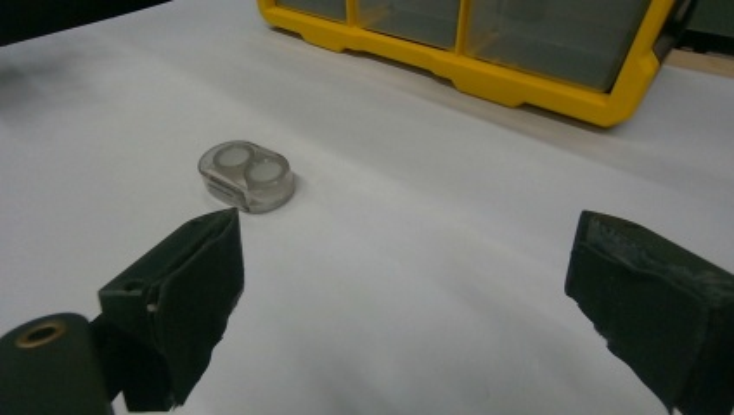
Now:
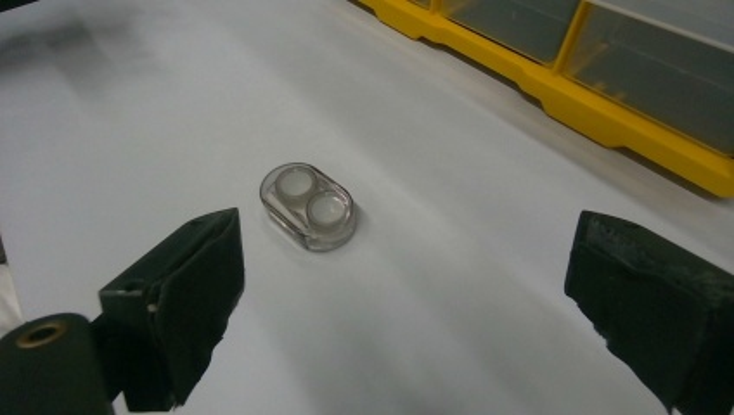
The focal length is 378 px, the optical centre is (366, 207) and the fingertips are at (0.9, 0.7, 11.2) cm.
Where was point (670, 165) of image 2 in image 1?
[563, 107]
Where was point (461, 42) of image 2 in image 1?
[377, 45]
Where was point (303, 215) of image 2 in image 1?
[242, 181]
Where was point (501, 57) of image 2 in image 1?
[412, 50]
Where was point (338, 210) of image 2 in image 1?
[275, 170]
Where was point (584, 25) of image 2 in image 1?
[470, 12]
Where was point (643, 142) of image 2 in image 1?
[539, 94]
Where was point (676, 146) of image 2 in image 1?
[563, 91]
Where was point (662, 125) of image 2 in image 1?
[550, 78]
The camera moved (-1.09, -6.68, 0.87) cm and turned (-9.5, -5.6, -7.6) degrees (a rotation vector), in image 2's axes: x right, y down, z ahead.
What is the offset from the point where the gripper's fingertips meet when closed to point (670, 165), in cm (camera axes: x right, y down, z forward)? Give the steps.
Match in image 1: (563, 107)
Lens distortion: small
With the camera's turn undone = (563, 107) rotated by (9.5, 5.6, 7.6) degrees = (643, 61)
Disparity in y = 61 - 165 = -104 px
Pixels from centre = 61 - 207 = -146 px
Depth = (focal length × move down - pixels from centre × move ahead) / disparity = (378 × (-6.68) - (-146) × 0.87) / (-104) = (-2525.04 - (-127.02)) / (-104) = -2398.02 / (-104) = 23.1 cm
Right of the camera ≈ 18.8 cm
Down from the camera ≈ -2.6 cm
Offset = (right, down, depth) - fingertips = (18.8, -2.6, 23.1) - (0.9, 0.7, 11.2) = (17.9, -3.3, 11.9) cm
Is that point where the fingertips would close? no
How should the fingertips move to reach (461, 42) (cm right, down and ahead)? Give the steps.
Match in image 1: (377, 45)
Lens distortion: small
With the camera's turn undone = (377, 45) rotated by (9.5, 5.6, 7.6) degrees = (445, -32)
Disparity in y = -32 - 42 = -74 px
Pixels from centre = -32 - 207 = -239 px
Depth = (focal length × move down - pixels from centre × move ahead) / disparity = (378 × (-6.68) - (-239) × 0.87) / (-74) = (-2525.04 - (-207.93)) / (-74) = -2317.11 / (-74) = 31.3 cm
Right of the camera = (x - centre x) × depth / focal length = (461 - 366) × 31.3 / 378 = 7.9 cm
Down from the camera = (y - centre y) × depth / focal length = (42 - 207) × 31.3 / 378 = -13.7 cm
Offset = (right, down, depth) - fingertips = (7.9, -13.7, 31.3) - (0.9, 0.7, 11.2) = (7.0, -14.4, 20.1) cm
Is that point where the fingertips would close? no
